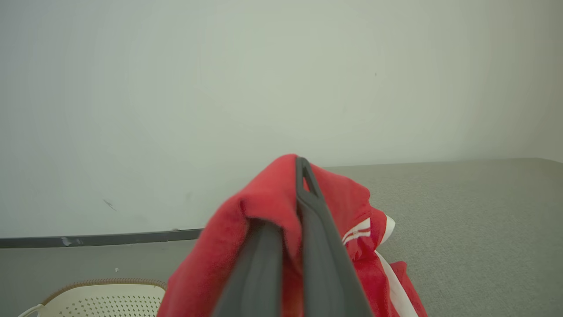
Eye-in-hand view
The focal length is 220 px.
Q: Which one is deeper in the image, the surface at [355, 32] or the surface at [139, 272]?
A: the surface at [139, 272]
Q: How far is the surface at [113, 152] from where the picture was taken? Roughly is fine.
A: 0.62 m
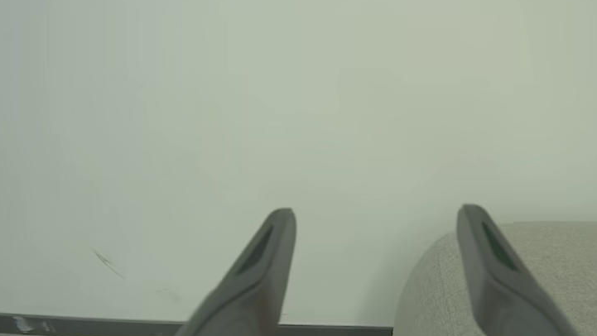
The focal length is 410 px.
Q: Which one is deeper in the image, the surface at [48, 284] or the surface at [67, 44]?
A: the surface at [48, 284]
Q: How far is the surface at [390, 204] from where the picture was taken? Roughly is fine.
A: 0.55 m
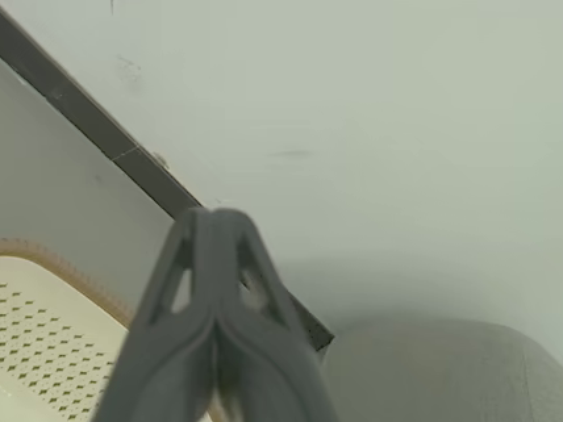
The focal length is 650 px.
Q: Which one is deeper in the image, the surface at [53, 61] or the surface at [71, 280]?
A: the surface at [53, 61]
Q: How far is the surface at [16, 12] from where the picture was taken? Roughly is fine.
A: 0.62 m
